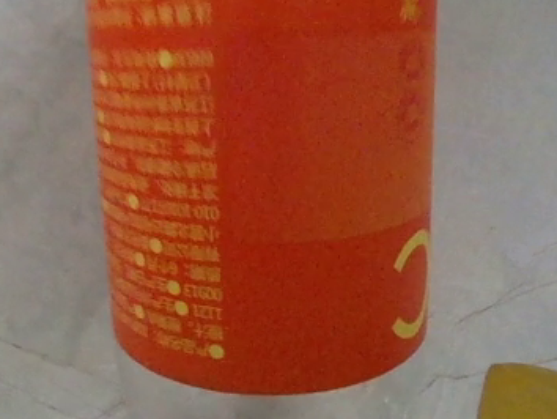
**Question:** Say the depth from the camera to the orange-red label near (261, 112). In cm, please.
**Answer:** 8.1 cm from the camera.

